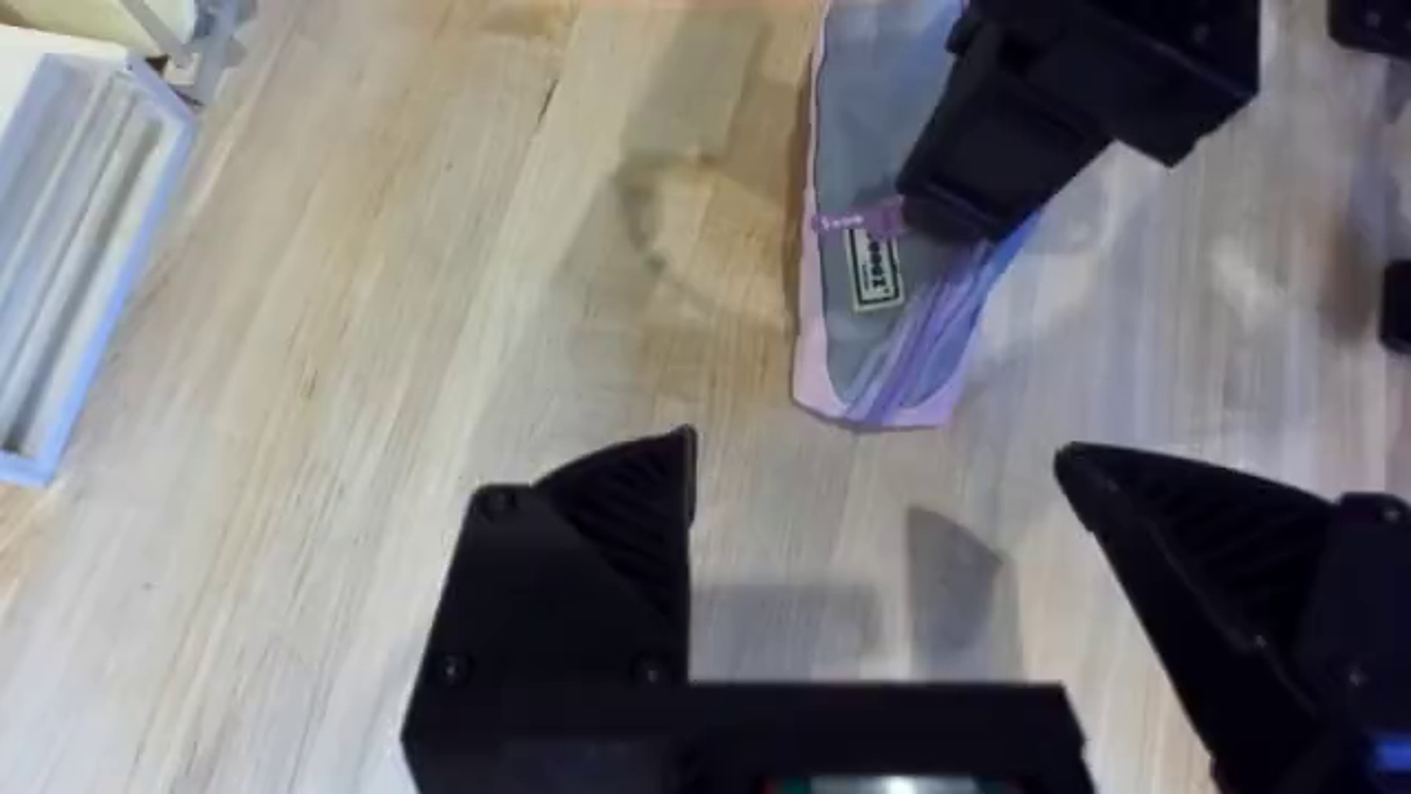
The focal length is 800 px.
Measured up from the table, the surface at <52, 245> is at 0.025 metres.
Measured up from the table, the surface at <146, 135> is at 0.016 metres.
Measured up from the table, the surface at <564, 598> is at 0.231 metres.
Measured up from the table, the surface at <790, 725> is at 0.251 metres.
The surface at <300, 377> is 0.000 metres above the table.
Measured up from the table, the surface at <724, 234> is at 0.000 metres.
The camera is 0.340 metres above the table.
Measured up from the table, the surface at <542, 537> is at 0.223 metres.
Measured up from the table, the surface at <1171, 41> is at 0.193 metres.
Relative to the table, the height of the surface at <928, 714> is 0.251 metres.
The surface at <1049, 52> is 0.181 metres above the table.
